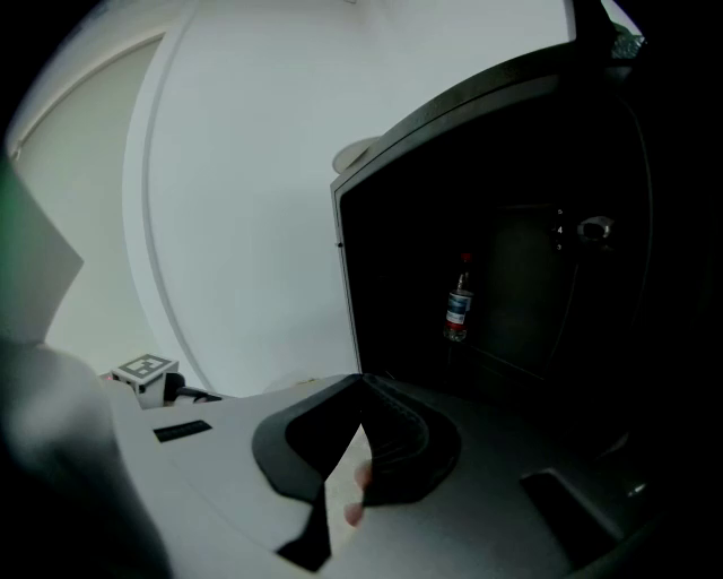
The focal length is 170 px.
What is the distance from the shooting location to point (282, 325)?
22.05 inches

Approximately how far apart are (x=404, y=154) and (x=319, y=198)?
46.8 centimetres

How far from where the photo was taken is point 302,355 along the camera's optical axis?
24.24 inches

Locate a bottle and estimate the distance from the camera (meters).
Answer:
(456, 303), 0.383 meters

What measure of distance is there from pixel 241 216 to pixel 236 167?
6.21 inches

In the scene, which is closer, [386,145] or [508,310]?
[386,145]

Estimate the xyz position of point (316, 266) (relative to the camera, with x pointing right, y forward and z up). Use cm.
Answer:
(-15.6, 56.9, 8.5)

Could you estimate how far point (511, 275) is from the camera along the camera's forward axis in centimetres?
29.9

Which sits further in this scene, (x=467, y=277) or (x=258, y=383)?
(x=258, y=383)

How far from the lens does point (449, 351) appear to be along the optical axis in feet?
1.428

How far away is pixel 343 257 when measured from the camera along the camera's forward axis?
0.964 feet

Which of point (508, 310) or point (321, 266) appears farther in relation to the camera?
point (321, 266)

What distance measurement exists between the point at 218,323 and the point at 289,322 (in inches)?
9.64

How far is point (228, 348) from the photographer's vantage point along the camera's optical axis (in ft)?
1.606

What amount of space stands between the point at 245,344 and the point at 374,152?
647 mm

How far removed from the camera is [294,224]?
19.89 inches

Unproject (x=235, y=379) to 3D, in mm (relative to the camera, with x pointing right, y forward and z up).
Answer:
(-481, 516, -334)

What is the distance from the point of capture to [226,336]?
18.88 inches
